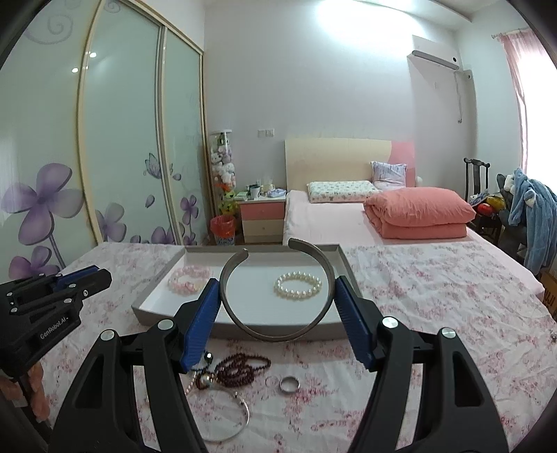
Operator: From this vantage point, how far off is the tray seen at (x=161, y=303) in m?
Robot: 0.30m
